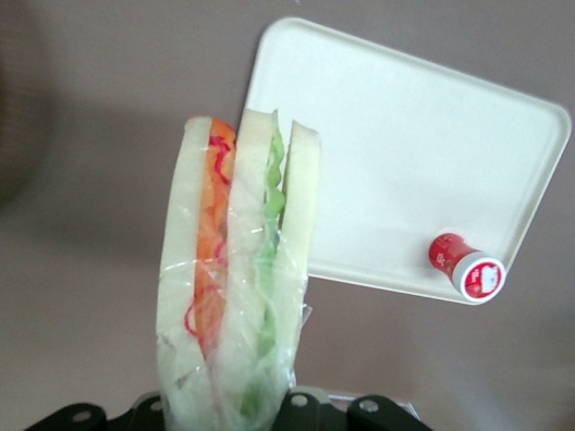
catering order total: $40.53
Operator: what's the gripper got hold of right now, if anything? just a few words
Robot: a wrapped sandwich
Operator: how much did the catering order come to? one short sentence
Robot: the catering order came to $40.53.
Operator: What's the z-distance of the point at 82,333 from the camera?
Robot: 49.6 centimeters
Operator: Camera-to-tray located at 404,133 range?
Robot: 47.1 centimeters
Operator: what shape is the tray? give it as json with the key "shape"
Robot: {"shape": "rounded rectangle"}
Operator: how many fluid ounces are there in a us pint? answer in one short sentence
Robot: there are 16 fluid ounces in a us pint.
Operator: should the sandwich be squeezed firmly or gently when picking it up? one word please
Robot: gently
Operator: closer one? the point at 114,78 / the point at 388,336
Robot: The point at 114,78
